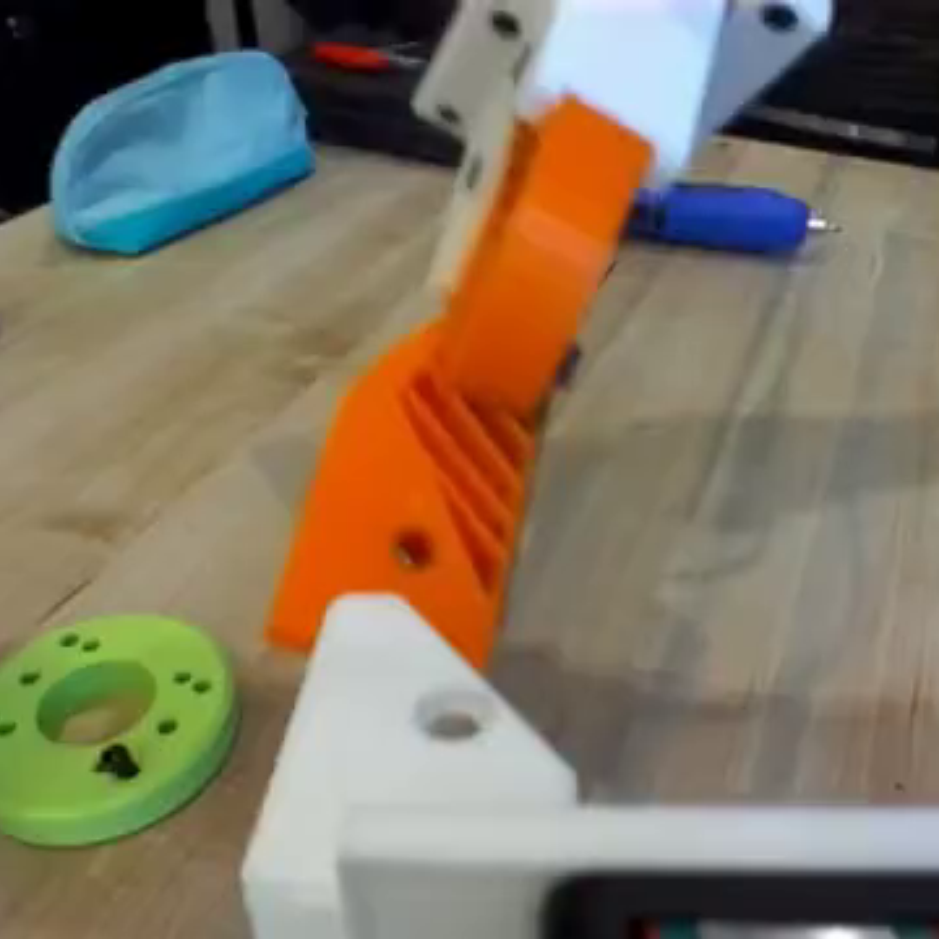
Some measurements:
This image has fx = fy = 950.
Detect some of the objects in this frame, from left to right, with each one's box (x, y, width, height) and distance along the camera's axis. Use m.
- blue pouch: [50, 52, 263, 204]; 0.654 m
- small black screw: [94, 743, 47, 37]; 0.305 m
- blue screwdriver: [629, 185, 208, 68]; 0.676 m

